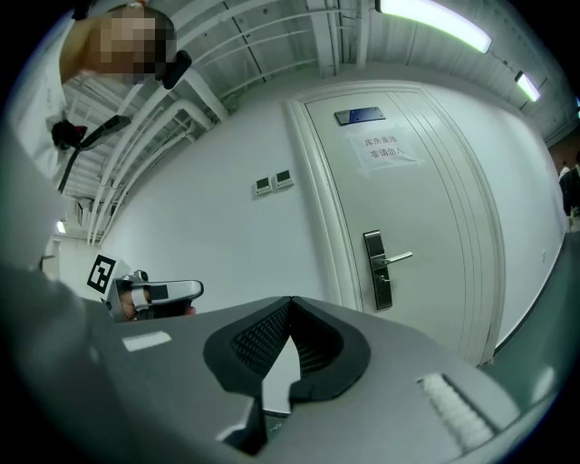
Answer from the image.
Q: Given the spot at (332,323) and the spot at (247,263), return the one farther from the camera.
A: spot at (247,263)
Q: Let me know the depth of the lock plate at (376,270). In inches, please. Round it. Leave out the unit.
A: 19
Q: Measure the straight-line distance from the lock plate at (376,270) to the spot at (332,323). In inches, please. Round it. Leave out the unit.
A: 22
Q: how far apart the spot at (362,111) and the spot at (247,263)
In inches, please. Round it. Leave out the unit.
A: 41
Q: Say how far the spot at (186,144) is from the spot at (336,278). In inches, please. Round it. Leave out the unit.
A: 61
